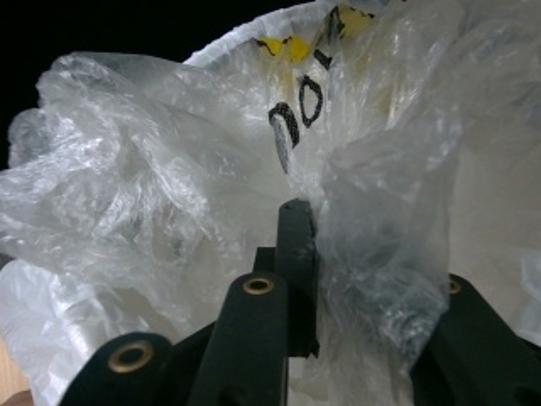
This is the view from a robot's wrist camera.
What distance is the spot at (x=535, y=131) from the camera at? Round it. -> roughly 15 cm
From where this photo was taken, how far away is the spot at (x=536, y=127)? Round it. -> roughly 15 cm
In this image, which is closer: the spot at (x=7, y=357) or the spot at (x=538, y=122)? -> the spot at (x=538, y=122)
